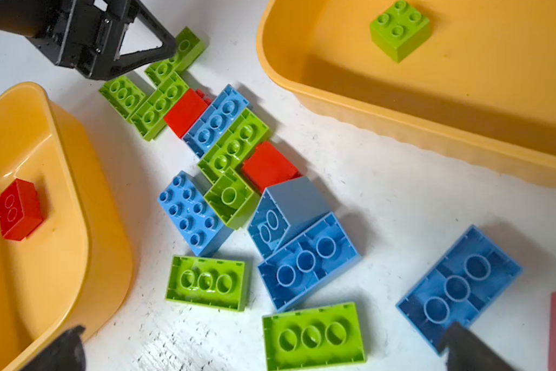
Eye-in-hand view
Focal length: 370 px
In image coordinates, the gripper lies on the following side of the blue lego @ (459, 286): left.
Horizontal move in the image needed to bring the green lego @ (313, 337) to the blue lego @ (459, 286): right.
